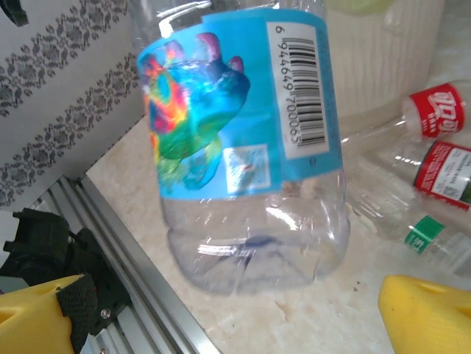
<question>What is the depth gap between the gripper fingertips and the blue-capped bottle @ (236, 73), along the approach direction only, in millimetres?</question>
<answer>Approximately 13 mm.</answer>
